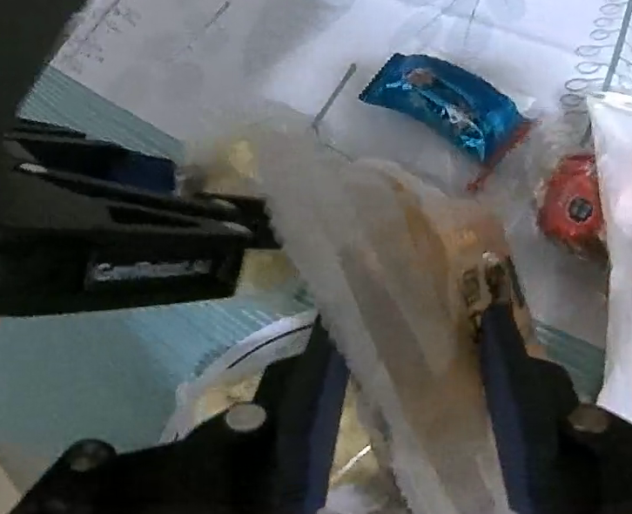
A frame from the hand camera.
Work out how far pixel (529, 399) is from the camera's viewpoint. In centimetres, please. 8.5
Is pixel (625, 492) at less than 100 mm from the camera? Yep.
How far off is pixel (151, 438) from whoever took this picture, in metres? 0.241
